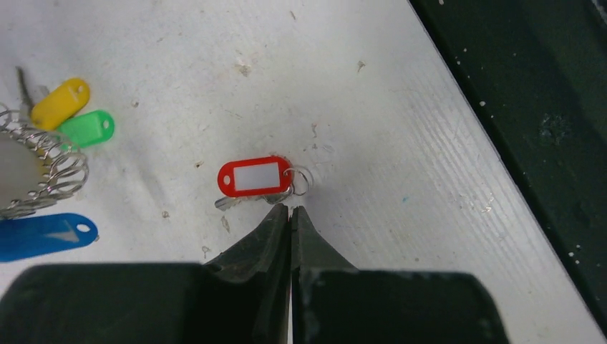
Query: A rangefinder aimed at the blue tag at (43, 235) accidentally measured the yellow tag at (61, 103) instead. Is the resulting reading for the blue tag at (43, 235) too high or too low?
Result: too high
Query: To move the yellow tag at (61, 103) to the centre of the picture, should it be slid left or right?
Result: right
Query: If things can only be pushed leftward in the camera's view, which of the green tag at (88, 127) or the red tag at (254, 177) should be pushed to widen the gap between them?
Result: the green tag
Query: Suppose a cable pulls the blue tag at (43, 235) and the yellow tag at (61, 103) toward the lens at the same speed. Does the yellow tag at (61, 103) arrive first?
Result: no
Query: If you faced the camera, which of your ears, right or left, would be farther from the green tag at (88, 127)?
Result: left
